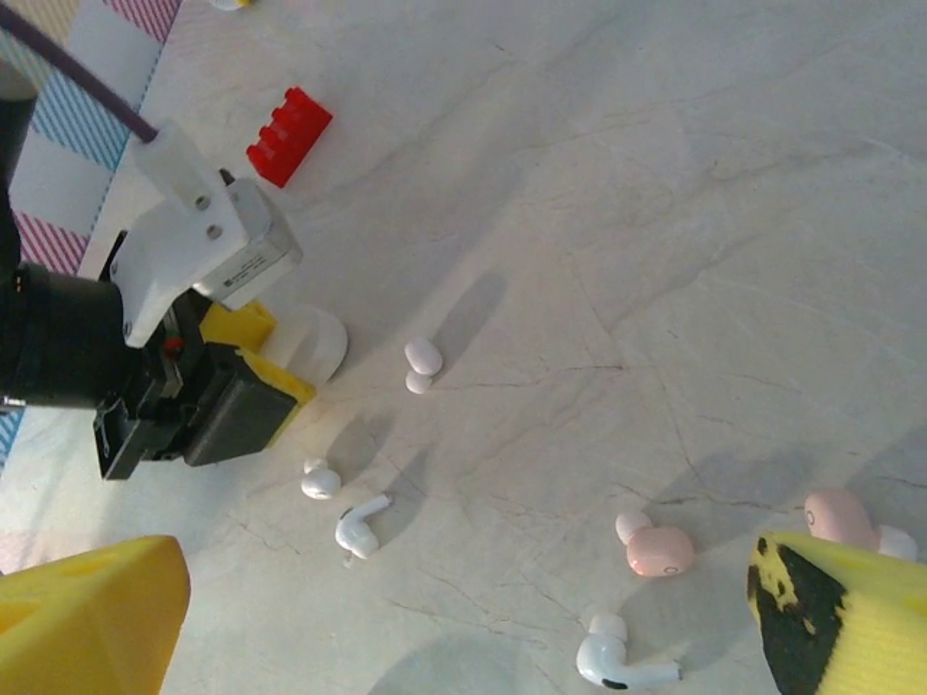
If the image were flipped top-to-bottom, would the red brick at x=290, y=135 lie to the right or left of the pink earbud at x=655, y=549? left
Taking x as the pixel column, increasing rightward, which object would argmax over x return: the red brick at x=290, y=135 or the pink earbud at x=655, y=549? the pink earbud
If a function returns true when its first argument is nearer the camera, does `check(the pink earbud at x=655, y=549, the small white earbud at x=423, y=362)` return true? yes
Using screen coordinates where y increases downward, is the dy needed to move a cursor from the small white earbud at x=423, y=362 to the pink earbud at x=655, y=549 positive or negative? positive
